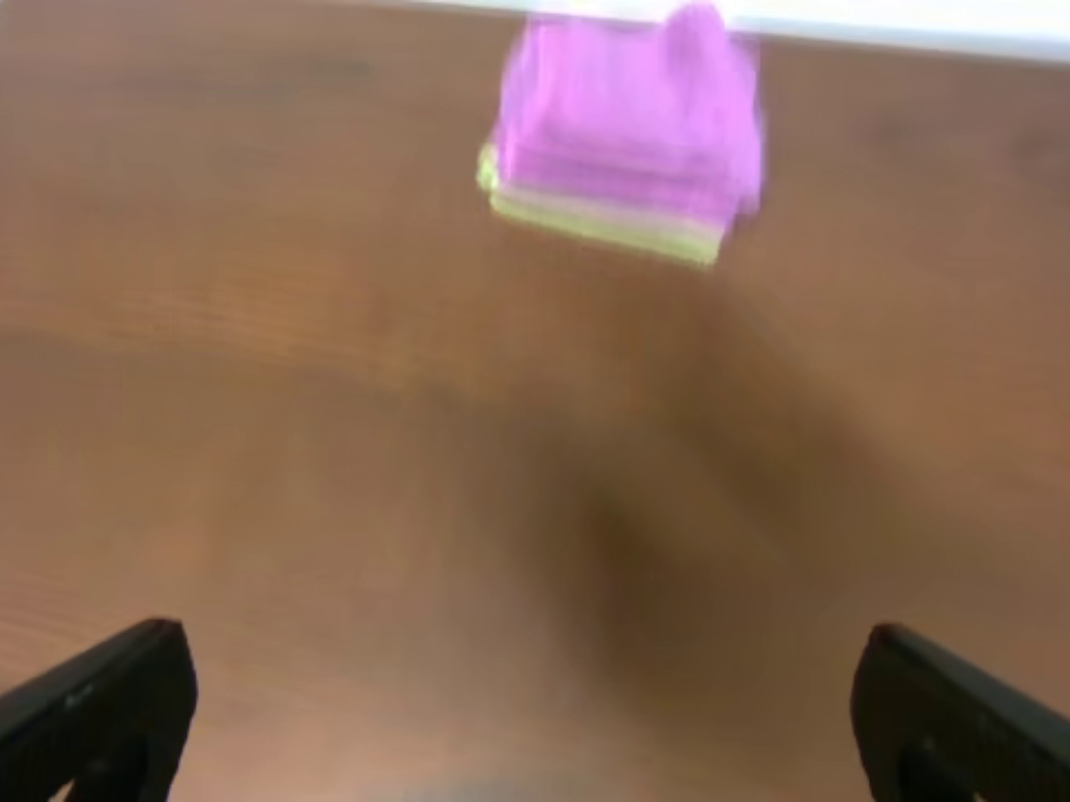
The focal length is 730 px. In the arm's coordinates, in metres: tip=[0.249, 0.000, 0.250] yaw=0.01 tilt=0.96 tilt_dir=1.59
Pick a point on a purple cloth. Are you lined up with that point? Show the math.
Purple cloth: pixel (627, 112)
Where the gripper would land, going straight down: (522, 756)
Error right in the picture ≈ 0.066 m
Error up in the picture ≈ 0.366 m
Picture right, in the arm's axes = (cos(yaw), sin(yaw)) = (cos(0.01), sin(0.01)) = (1.000, 0.010)
Picture up, in the arm's axes = (-sin(yaw), cos(yaw)) = (-0.010, 1.000)
Move = error right · picture right + error up · picture up = 0.066 · (1.000, 0.010) + 0.366 · (-0.010, 1.000) = (0.062, 0.367) m
New position = tip + move = (0.249, 0.000) + (0.062, 0.367) = (0.311, 0.367) m
Distance to move = √(0.062² + 0.367²) = 0.372 m
Lined up (within 0.02 m)? 0.372 ≥ 0.02, so no
